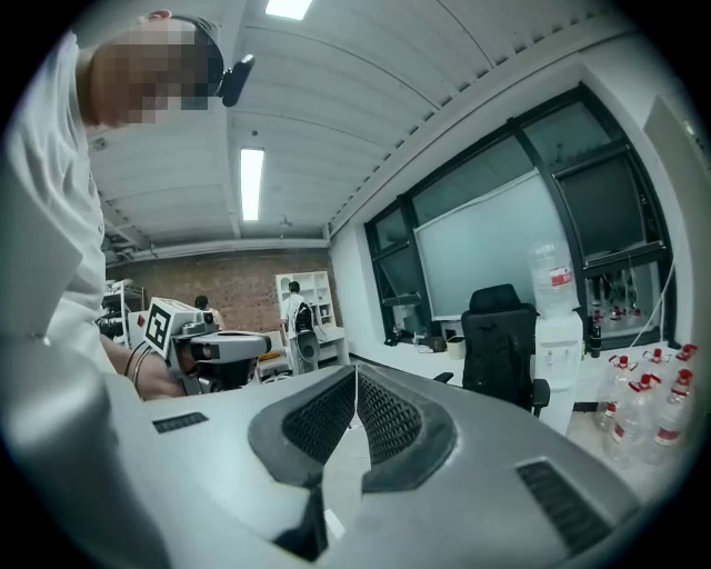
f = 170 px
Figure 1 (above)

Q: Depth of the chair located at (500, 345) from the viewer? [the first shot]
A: Roughly 74 cm.
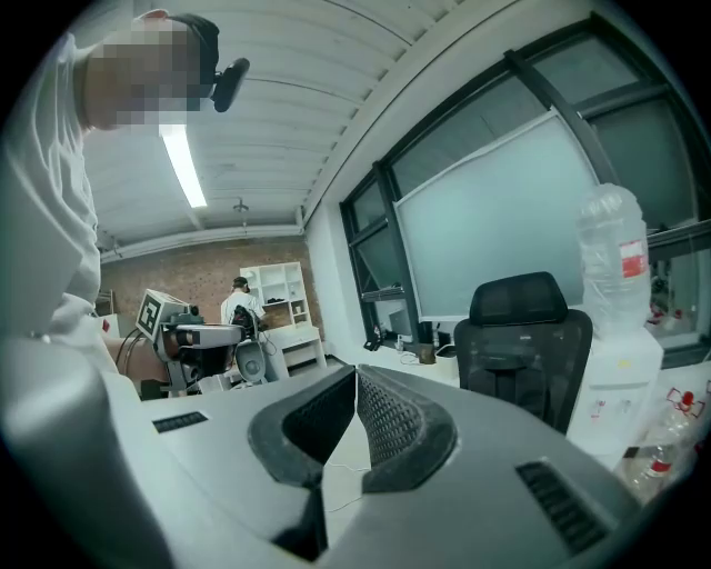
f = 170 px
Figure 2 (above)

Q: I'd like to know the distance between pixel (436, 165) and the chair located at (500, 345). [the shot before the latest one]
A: I get 206 cm.
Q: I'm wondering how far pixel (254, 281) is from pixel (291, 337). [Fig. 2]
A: Roughly 108 cm.
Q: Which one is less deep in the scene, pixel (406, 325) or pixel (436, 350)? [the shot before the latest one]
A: Pixel (436, 350), it seems.
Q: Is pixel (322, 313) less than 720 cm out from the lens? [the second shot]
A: yes
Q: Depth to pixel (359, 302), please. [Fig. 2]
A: I'd estimate 245 cm.
